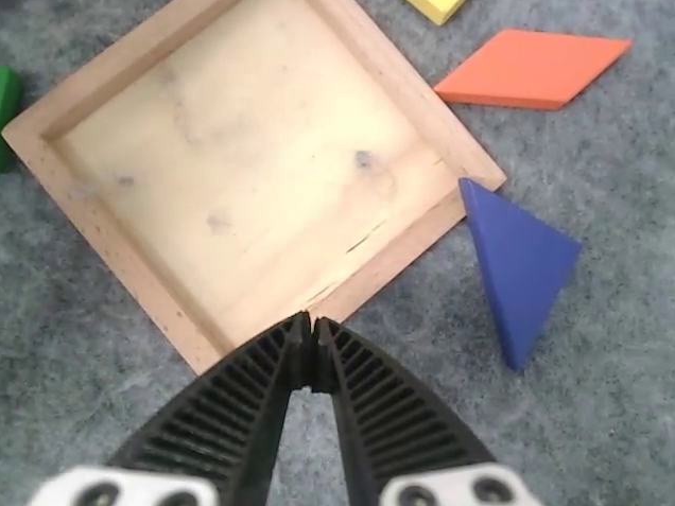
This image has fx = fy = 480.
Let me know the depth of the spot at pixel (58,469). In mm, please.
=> about 164 millimeters
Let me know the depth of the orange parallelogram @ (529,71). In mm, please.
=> about 175 millimeters
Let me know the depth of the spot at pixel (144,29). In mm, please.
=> about 171 millimeters
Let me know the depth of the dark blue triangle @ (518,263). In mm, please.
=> about 165 millimeters
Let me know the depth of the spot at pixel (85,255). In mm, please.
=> about 170 millimeters
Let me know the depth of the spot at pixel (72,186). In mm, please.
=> about 165 millimeters
